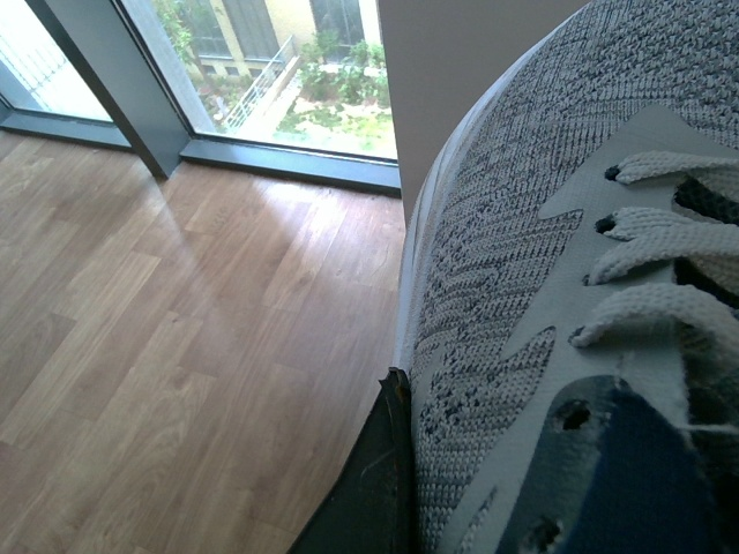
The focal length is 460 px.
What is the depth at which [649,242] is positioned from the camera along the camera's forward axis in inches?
2.76

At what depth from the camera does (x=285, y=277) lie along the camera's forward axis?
1.08 m

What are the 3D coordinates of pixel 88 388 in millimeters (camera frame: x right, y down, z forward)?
(-610, 229, 992)

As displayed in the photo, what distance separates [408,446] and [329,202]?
1.16m

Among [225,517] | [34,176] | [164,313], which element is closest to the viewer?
[225,517]

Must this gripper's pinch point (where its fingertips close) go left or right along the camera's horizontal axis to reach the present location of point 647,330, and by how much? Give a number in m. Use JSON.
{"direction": "right", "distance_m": 0.028}

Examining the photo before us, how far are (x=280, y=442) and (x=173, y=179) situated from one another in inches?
35.26

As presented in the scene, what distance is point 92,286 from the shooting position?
115.7cm

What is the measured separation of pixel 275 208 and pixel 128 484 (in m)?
0.71

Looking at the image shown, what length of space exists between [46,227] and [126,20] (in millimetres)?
622

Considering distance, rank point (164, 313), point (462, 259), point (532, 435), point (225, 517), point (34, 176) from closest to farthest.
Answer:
1. point (532, 435)
2. point (462, 259)
3. point (225, 517)
4. point (164, 313)
5. point (34, 176)

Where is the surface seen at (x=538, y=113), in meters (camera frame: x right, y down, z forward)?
(0.039, -0.039, 0.107)

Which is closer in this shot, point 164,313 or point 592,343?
point 592,343

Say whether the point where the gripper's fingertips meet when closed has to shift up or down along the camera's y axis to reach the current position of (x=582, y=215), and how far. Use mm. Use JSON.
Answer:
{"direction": "up", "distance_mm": 33}

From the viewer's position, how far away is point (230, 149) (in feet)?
4.43

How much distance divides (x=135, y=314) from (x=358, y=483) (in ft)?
3.81

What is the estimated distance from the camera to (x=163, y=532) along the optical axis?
0.80 meters

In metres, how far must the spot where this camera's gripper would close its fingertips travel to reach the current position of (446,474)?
0.03

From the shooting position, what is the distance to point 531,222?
0.09 metres

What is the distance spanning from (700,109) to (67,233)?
1.51m

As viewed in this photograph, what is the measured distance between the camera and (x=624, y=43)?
109 mm

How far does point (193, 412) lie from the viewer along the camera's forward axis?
0.92 m

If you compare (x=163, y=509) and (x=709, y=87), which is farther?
(x=163, y=509)

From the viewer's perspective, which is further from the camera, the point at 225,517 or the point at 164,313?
the point at 164,313

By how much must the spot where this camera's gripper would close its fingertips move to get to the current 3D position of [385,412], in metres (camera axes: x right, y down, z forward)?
(-0.006, 0.003, -0.016)

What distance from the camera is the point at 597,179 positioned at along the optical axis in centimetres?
8.6

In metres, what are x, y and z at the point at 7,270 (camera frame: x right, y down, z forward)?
(-0.979, -0.033, 1.235)
